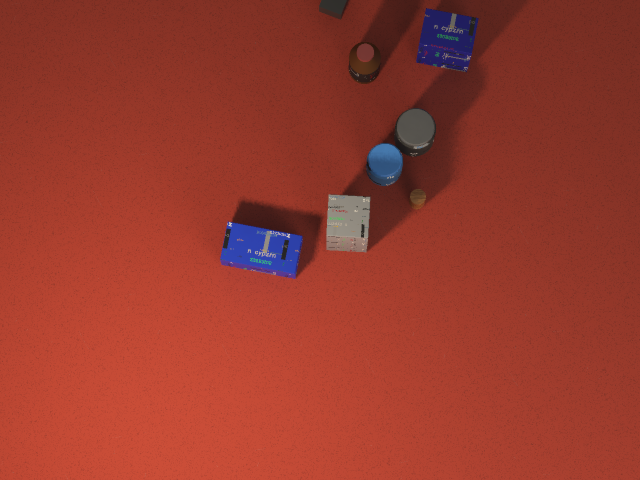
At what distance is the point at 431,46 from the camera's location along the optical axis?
180.58 inches

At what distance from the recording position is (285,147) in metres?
4.730

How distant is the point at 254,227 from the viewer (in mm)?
4632

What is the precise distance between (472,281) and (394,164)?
0.852 feet

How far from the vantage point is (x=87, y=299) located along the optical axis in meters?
4.696

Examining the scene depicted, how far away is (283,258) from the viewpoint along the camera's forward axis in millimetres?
4624

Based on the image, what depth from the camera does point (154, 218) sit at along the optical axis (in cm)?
471.5

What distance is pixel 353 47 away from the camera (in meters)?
4.645

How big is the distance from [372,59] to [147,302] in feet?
1.920

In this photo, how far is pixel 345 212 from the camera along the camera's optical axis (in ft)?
14.818

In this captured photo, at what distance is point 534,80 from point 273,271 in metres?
0.583

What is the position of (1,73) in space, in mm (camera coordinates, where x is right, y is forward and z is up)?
(-569, 4749, 297)

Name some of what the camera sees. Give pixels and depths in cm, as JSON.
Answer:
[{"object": "box", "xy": [347, 223], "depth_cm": 451.4}, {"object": "jar", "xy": [384, 164], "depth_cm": 462.2}]

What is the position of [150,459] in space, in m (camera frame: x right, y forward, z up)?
(-0.297, 4.659, -0.385)

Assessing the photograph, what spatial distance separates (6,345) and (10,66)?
19.69 inches
